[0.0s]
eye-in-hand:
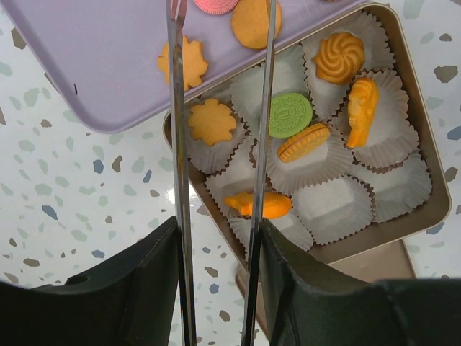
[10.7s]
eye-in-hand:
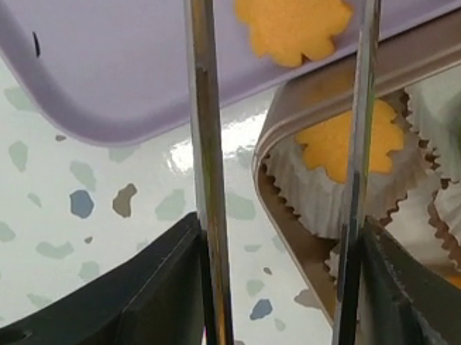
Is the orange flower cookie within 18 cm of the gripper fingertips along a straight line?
Yes
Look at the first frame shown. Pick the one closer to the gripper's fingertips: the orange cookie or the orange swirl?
orange cookie
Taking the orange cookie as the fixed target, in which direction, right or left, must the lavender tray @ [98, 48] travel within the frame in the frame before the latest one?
right
